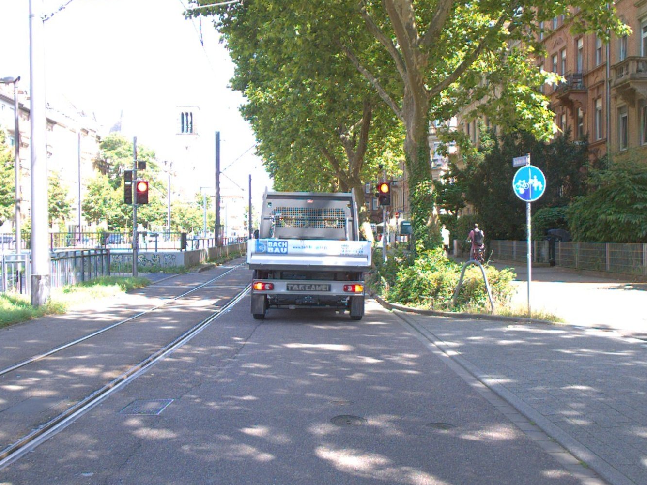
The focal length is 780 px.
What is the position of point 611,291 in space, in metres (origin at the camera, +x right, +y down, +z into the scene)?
(6.83, 1.12, 18.57)

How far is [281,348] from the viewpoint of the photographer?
10636 millimetres

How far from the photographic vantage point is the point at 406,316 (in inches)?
577

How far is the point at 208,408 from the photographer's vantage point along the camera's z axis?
6.87 meters

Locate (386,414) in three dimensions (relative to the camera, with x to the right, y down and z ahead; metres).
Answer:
(0.55, 1.42, 6.81)

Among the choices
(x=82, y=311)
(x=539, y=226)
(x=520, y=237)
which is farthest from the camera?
(x=520, y=237)

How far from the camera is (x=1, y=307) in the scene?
14.9 m

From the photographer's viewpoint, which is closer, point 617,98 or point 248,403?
point 248,403

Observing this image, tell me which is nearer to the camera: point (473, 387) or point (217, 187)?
point (473, 387)

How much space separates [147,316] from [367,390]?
7618 mm

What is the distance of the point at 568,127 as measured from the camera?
3722 cm

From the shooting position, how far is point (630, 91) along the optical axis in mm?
35528

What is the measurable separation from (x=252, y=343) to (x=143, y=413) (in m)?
4.62

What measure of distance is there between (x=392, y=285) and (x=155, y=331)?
8.72m

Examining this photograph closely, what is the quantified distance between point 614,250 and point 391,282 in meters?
10.6

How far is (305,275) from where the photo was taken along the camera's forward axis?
51.0 ft

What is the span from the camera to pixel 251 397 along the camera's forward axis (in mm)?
7338

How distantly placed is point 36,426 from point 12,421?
12.4 inches

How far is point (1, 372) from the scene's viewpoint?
8.66 meters

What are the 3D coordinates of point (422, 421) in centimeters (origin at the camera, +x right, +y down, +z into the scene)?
(82, 142, 651)

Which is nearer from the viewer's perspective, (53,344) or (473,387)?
(473,387)

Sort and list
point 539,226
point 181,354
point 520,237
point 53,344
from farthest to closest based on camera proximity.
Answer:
point 520,237, point 539,226, point 53,344, point 181,354

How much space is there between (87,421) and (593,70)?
3866 cm
